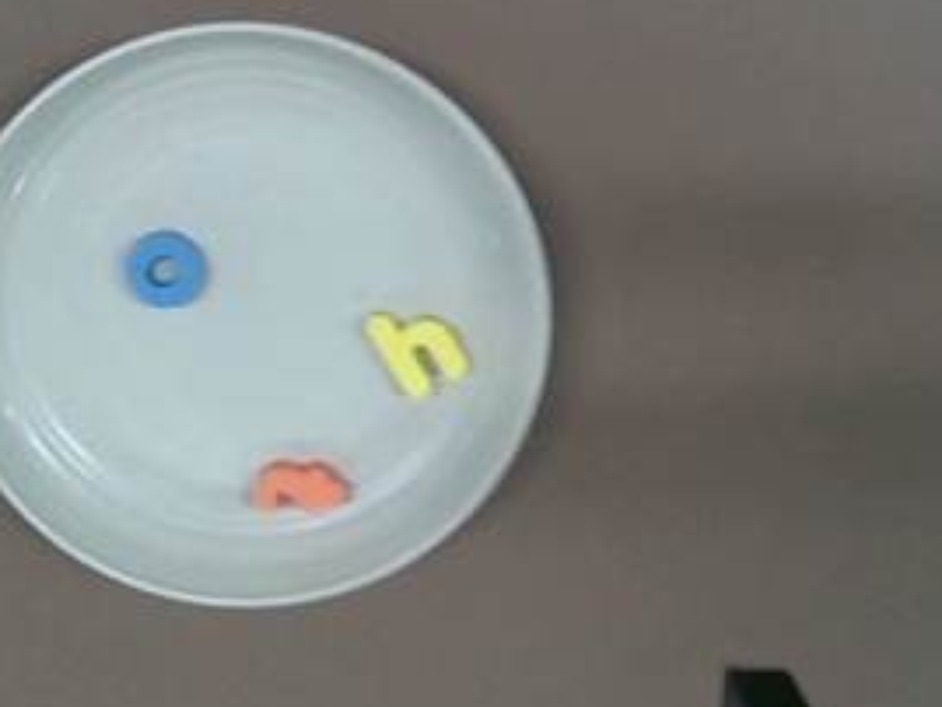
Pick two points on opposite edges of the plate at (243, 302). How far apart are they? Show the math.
Physical size ≈ 19.9 cm
Opposite edges: (243, 26), (243, 603)
Size in the image = 603 − 26 = 577 px
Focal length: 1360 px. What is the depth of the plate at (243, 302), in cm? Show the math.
Distance = focal length × physical size / size in the image = 1360 × 19.9 / 577 = 46.9 cm
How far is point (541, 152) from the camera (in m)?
0.461
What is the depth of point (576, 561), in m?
0.492
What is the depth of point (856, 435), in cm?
48.8
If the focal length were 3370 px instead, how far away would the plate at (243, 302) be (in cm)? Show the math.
Distance = focal length × physical size / size in the image = 3370 × 19.9 / 577 = 116.2 cm
